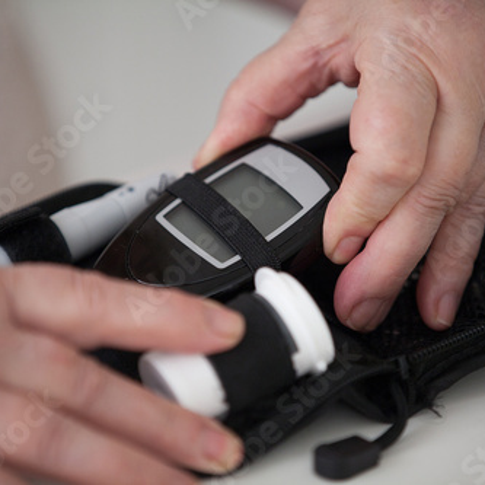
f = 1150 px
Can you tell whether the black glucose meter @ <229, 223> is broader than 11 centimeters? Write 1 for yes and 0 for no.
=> 0
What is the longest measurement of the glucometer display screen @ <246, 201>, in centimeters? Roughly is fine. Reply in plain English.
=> It comes to about 4 centimeters.
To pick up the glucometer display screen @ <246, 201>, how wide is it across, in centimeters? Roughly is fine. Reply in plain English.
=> I'd put it at 3 centimeters.
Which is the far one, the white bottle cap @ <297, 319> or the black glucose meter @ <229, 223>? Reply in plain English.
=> The black glucose meter is the farther one.
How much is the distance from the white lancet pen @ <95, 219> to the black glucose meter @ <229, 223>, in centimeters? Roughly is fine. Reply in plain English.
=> It comes to 6 centimeters.
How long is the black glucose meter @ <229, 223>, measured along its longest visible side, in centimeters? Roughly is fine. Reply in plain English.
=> I'd say 9 centimeters.
